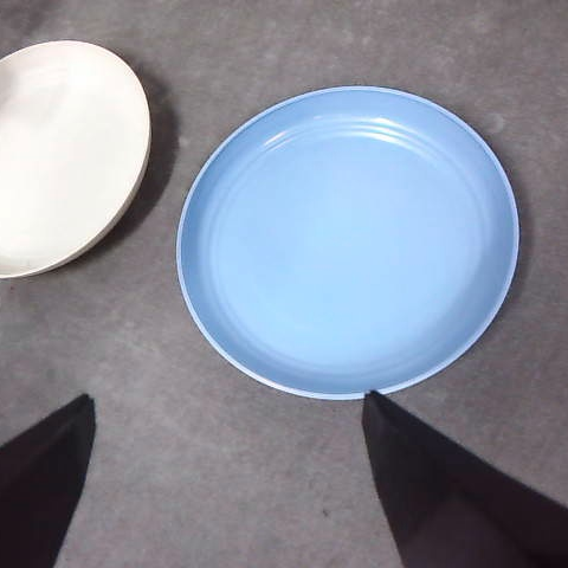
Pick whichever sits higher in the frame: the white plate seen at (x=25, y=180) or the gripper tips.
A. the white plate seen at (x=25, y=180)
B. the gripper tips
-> A
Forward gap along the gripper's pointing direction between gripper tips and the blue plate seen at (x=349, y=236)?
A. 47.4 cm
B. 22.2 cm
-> B
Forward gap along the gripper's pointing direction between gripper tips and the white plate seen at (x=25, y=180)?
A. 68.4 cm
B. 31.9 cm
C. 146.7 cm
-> B
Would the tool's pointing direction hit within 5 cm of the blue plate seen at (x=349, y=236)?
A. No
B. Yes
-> A
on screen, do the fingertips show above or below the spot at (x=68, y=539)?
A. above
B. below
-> A
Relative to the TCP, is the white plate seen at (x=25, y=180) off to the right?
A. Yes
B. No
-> B
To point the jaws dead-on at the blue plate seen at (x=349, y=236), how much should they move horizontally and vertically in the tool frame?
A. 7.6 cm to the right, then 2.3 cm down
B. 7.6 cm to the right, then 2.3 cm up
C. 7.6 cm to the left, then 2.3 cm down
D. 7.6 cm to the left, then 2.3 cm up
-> A
